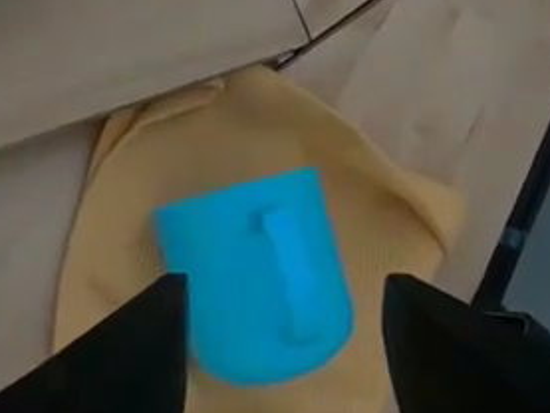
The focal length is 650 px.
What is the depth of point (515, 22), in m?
0.482
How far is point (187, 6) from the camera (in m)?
0.332
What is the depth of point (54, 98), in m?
0.301
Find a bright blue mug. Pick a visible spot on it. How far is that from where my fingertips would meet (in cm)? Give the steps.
Where the fingertips would meet: pixel (294, 309), depth ≈ 11.0 cm
Bright blue mug: pixel (261, 273), depth ≈ 28.1 cm
Ahead = object depth − fingertip depth = 28.1 − 11.0 = 17.1 cm
Right of the fingertips ≈ 0.1 cm
Down from the fingertips ≈ 1.4 cm
Straight-line distance = √(ahead² + right² + down²) = √(17.1² + 0.1² + 1.4²) = 17.2 cm
